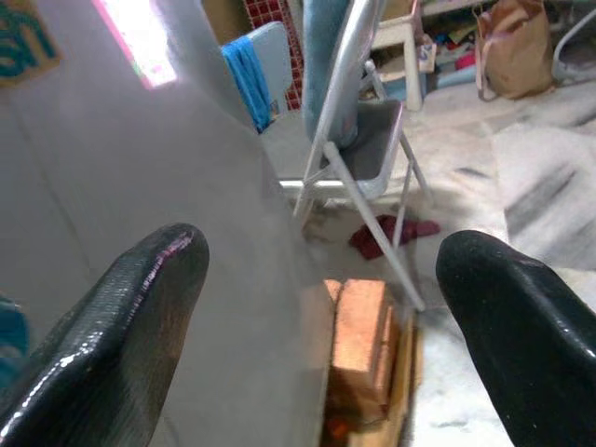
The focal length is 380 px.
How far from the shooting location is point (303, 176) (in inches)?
31.02

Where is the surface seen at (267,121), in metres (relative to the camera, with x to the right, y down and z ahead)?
(-0.088, -0.272, 1.034)

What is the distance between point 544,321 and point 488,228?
110.7cm

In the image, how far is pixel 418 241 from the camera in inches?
43.47

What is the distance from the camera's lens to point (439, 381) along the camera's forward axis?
31.63 inches

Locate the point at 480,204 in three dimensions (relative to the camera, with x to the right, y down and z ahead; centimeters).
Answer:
(54.3, -5.1, 113.7)

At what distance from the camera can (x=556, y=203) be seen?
1.05 metres

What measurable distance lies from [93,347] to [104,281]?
0.052 feet

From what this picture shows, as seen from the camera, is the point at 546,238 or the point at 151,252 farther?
the point at 546,238

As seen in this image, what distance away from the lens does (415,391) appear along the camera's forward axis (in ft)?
2.63

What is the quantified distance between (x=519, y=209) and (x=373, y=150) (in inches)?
21.27

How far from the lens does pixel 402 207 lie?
0.96 metres

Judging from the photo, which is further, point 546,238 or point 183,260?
point 546,238

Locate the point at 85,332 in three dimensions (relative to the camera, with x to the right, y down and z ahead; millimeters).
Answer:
(-33, 17, 59)

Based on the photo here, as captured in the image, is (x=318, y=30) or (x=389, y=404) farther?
(x=389, y=404)

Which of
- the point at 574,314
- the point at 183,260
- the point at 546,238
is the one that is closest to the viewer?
the point at 574,314

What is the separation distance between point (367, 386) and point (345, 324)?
0.12 m

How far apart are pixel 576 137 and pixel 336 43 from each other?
42.11 inches

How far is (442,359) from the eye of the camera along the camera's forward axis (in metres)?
0.83

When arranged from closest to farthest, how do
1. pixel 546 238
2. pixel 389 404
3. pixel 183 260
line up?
pixel 183 260, pixel 389 404, pixel 546 238

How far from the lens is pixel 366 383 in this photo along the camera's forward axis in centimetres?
69.4

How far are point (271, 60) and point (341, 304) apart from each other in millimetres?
700

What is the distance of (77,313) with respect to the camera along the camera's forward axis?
0.06 meters
